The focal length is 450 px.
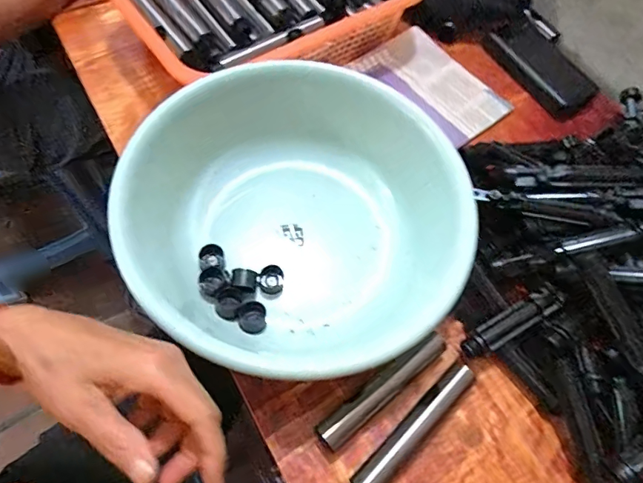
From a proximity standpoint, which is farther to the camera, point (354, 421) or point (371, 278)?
point (371, 278)

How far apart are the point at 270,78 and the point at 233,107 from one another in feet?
0.151

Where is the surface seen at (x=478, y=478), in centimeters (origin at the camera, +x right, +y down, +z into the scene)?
(13.4, 20.1, 38.2)

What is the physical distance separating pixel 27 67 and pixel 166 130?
38.9cm

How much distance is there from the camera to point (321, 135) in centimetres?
47.6

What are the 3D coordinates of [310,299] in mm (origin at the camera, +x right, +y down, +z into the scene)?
(-11, 57, 443)

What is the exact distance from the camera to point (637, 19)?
544 millimetres

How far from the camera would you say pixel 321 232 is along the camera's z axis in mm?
479

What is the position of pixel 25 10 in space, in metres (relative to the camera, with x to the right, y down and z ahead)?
(-0.364, -0.284, 0.553)

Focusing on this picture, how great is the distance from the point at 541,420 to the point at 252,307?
0.282 metres

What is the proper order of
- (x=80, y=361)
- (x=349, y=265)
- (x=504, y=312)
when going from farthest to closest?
1. (x=349, y=265)
2. (x=504, y=312)
3. (x=80, y=361)

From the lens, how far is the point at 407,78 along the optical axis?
0.583 m

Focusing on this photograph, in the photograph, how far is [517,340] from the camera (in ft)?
1.342

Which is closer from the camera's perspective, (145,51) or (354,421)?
(354,421)

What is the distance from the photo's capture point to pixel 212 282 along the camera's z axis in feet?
1.391

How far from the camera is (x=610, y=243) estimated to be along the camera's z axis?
1.344 feet

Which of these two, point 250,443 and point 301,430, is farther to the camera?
point 250,443

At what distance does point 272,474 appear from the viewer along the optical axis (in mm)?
874

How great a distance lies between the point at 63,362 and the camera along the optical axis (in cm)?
24.3

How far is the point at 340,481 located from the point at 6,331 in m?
0.272

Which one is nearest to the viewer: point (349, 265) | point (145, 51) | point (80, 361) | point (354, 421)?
point (80, 361)

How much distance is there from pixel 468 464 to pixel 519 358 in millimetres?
103

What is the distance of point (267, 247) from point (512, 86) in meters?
0.407
